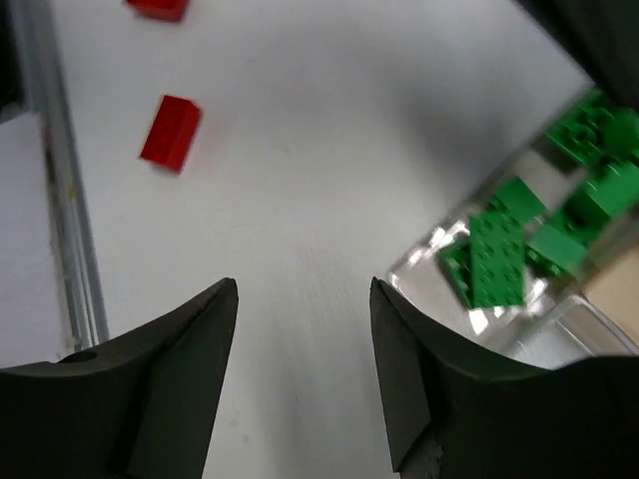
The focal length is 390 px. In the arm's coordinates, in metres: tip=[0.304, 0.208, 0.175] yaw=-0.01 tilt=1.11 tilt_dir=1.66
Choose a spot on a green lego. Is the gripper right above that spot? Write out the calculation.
Green lego: at (495, 232)
Where the gripper would land: (352, 310)
Error right in the image ≈ 0.100 m
Error up in the image ≈ 0.047 m
Image right, in the arm's axes = (cos(yaw), sin(yaw)) = (cos(-0.01), sin(-0.01)) = (1.000, -0.010)
Image up, in the arm's axes = (-sin(yaw), cos(yaw)) = (0.010, 1.000)
Move = error right × image right + error up × image up = 0.100 × (1.000, -0.010) + 0.047 × (0.010, 1.000) = (0.100, 0.046) m
Target = tip + move = (0.304, 0.208) + (0.100, 0.046) = (0.404, 0.254) m
Distance to move = √(0.100² + 0.046²) = 0.110 m
Lined up (within 0.02 m)? 0.110 ≥ 0.02, so no
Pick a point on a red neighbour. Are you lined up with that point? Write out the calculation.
Red neighbour: at (174, 127)
Where the gripper would land: (352, 310)
Error right in the image ≈ -0.155 m
Error up in the image ≈ 0.158 m
Image right, in the arm's axes = (cos(yaw), sin(yaw)) = (cos(-0.01), sin(-0.01)) = (1.000, -0.010)
Image up, in the arm's axes = (-sin(yaw), cos(yaw)) = (0.010, 1.000)
Move = error right × image right + error up × image up = -0.155 × (1.000, -0.010) + 0.158 × (0.010, 1.000) = (-0.153, 0.160) m
Target = tip + move = (0.304, 0.208) + (-0.153, 0.160) = (0.151, 0.368) m
Distance to move = √((-0.153)² + 0.160²) = 0.221 m
Lined up (within 0.02 m)? 0.221 ≥ 0.02, so no
